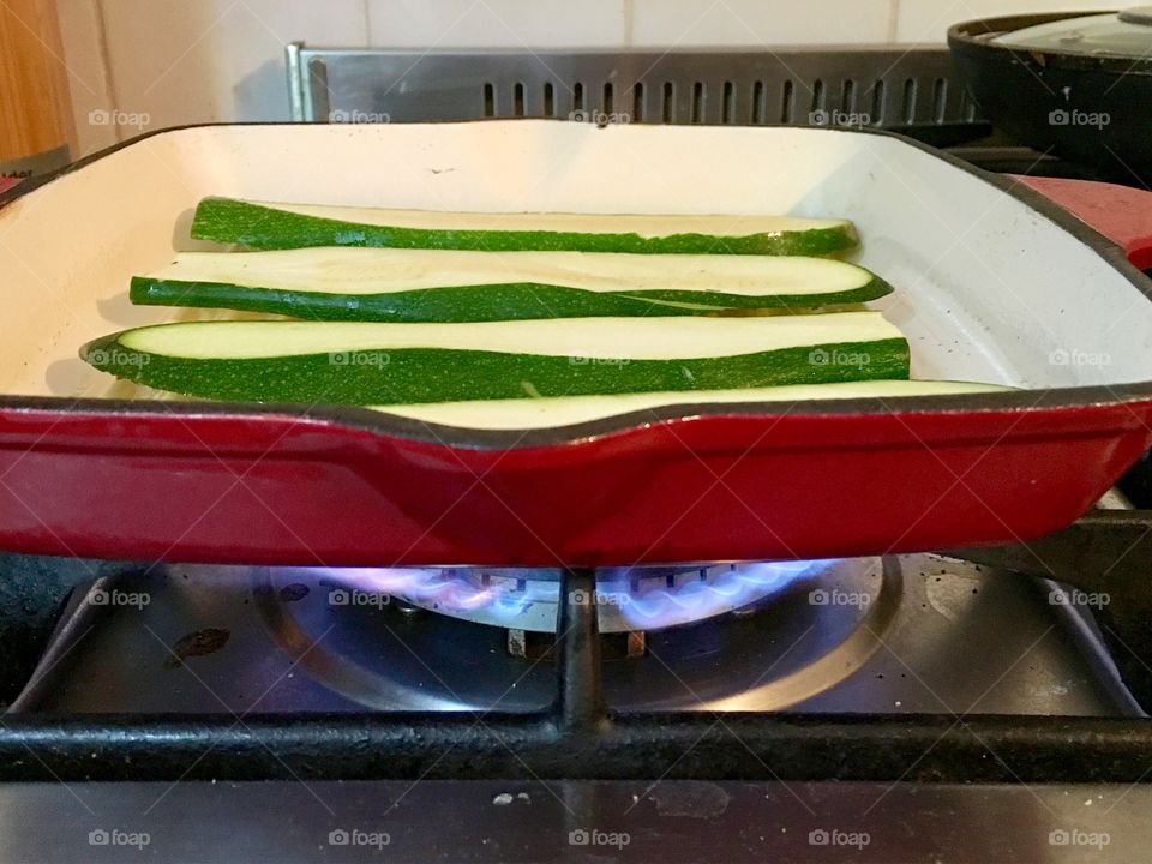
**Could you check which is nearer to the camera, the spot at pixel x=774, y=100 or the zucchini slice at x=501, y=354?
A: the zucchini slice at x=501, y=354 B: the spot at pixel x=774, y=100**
A

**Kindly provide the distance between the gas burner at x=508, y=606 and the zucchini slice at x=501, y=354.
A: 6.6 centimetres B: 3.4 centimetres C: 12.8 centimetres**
A

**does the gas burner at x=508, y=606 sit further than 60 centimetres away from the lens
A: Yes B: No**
B

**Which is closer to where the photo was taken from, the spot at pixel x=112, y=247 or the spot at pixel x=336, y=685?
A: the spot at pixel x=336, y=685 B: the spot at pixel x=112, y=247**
A

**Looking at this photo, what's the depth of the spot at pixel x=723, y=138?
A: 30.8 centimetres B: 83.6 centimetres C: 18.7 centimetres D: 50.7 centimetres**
D

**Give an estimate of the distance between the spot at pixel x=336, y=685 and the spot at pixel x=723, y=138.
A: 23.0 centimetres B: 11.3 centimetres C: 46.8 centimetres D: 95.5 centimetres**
A

